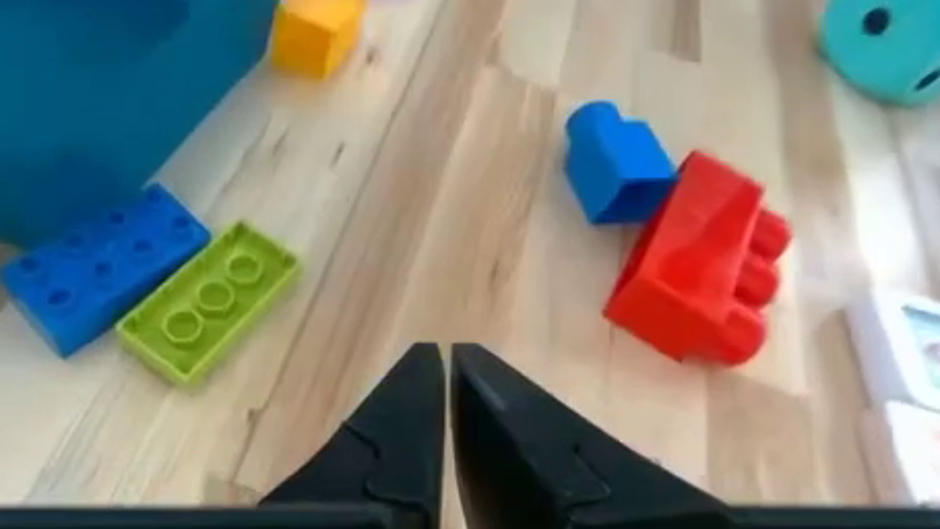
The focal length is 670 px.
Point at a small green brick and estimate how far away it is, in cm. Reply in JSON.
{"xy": [178, 331], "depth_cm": 23.3}
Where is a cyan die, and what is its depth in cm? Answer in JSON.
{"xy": [932, 5], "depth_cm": 39.6}
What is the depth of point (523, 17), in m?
0.413
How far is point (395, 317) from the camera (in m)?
0.265
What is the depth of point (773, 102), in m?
0.416
